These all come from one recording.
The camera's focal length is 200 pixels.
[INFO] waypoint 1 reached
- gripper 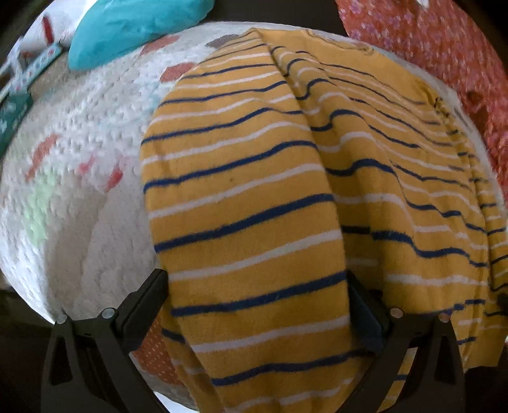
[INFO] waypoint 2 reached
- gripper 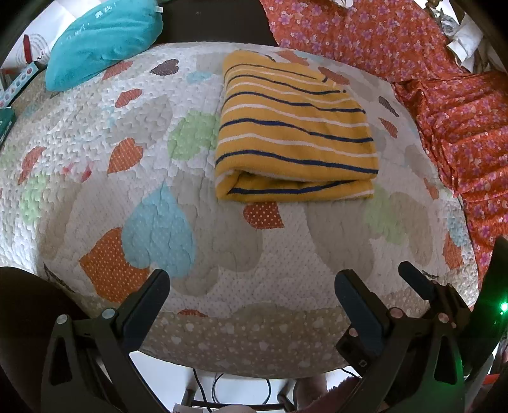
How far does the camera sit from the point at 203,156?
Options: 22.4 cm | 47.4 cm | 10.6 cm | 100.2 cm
22.4 cm

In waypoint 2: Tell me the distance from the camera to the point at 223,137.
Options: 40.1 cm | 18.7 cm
18.7 cm

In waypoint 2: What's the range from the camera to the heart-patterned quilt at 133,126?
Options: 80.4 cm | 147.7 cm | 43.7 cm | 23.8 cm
23.8 cm

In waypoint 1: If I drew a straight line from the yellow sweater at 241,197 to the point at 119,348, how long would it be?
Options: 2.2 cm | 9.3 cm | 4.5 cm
9.3 cm

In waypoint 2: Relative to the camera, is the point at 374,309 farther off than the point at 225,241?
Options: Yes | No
No

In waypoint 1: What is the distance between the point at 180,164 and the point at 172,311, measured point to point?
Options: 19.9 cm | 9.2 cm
9.2 cm

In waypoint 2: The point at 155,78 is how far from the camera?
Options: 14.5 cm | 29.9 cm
29.9 cm

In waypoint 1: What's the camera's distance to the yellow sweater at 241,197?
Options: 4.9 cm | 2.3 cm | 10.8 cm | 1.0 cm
10.8 cm

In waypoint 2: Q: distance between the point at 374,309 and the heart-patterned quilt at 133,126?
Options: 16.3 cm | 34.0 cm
34.0 cm

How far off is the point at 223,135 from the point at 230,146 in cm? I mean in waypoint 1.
1.4 cm

